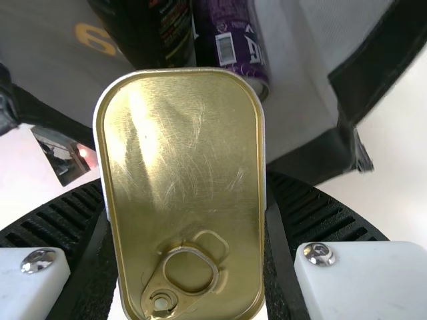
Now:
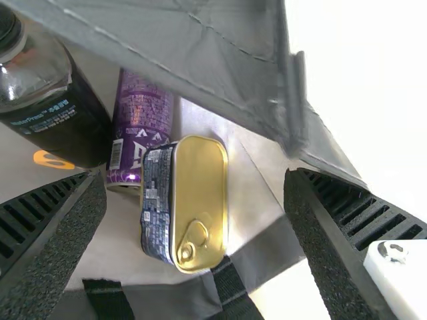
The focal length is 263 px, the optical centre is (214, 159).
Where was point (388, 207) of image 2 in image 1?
on the gripper
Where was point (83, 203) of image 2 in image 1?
on the gripper
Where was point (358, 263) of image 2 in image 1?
on the gripper
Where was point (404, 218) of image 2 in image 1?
on the gripper
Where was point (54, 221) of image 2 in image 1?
on the gripper
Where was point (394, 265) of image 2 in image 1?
on the gripper
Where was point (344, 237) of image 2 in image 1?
on the gripper
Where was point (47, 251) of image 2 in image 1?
on the gripper
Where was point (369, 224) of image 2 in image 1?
on the gripper
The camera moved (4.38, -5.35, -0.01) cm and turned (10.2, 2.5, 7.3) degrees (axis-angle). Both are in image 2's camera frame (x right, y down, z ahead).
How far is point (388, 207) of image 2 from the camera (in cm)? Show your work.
Same point in image 1: it moves with the camera, so can't triangulate
Estimated depth ~ 8.0 cm
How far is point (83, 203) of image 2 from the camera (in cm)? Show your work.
Same point in image 1: it moves with the camera, so can't triangulate
Estimated depth ~ 9.4 cm
